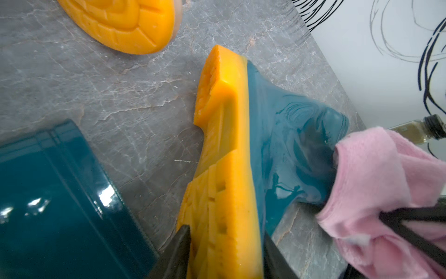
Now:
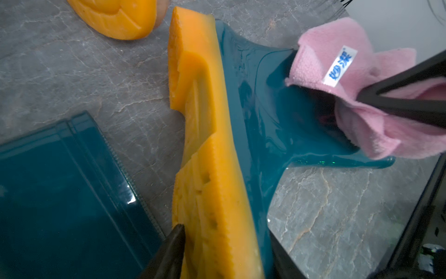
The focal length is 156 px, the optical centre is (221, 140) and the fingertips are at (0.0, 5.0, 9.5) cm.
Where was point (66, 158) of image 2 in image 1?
[50, 170]
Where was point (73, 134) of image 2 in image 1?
[56, 144]
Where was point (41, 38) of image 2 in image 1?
[10, 36]
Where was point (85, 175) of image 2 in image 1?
[71, 188]
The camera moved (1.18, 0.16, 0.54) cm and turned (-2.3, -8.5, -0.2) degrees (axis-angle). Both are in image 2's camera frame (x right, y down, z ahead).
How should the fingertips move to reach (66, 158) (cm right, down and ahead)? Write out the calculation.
Same point in image 1: (50, 170)
Lens distortion: small
With the camera's turn undone = (50, 170) rotated by (2.3, 8.5, 0.2) degrees = (95, 160)
Shift in x = 95 - 66 = 29 px
Pixels from centre = 95 - 221 = -126 px
Depth = (focal length × move right - pixels from centre × move ahead) / shift = (156 × 1.18 - (-126) × 0.54) / 29 = (184.08 - (-68.04)) / 29 = 252.12 / 29 = 8.7 cm
Right of the camera = (x - centre x) × depth / focal length = (66 - 221) × 8.7 / 156 = -8.6 cm
Down from the camera = (y - centre y) × depth / focal length = (158 - 140) × 8.7 / 156 = 1.0 cm
From the fingertips = (right, down, depth) - fingertips = (-8.6, 1.0, 8.7) - (0.0, 5.0, 9.5) = (-8.6, -4.0, -0.8) cm
Between the fingers? no
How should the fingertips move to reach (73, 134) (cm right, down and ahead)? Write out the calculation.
Same point in image 1: (56, 144)
Lens distortion: small
With the camera's turn undone = (56, 144) rotated by (2.3, 8.5, 0.2) degrees = (99, 137)
Shift in x = 99 - 73 = 26 px
Pixels from centre = 99 - 221 = -122 px
Depth = (focal length × move right - pixels from centre × move ahead) / shift = (156 × 1.18 - (-122) × 0.54) / 26 = (184.08 - (-65.88)) / 26 = 249.96 / 26 = 9.6 cm
Right of the camera = (x - centre x) × depth / focal length = (73 - 221) × 9.6 / 156 = -9.1 cm
Down from the camera = (y - centre y) × depth / focal length = (134 - 140) × 9.6 / 156 = -0.4 cm
From the fingertips = (right, down, depth) - fingertips = (-9.1, -0.4, 9.6) - (0.0, 5.0, 9.5) = (-9.1, -5.4, 0.1) cm
Between the fingers? no
